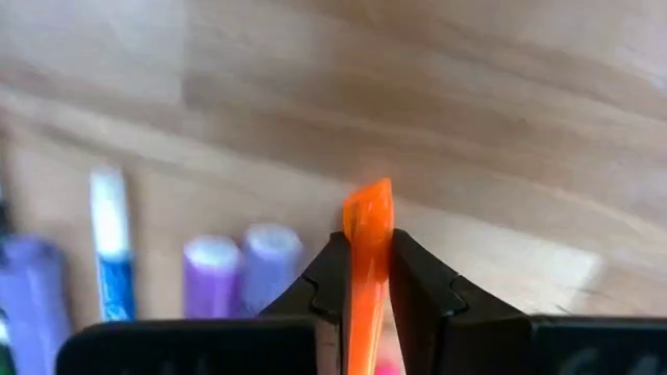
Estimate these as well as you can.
Input: Find the depth of pixel (72, 44). Roughly is fine.
Output: Roughly 101 millimeters.
Input: For this image, determine the depth of pixel (246, 121). Roughly is fine.
Output: Roughly 106 millimeters from the viewpoint.
Input: Which is farther out, pixel (361, 236) or pixel (59, 199)?
Output: Pixel (59, 199) is farther.
Input: Distance of pixel (359, 109) from the lens? Roughly is fine.
Output: Close to 102 millimeters.
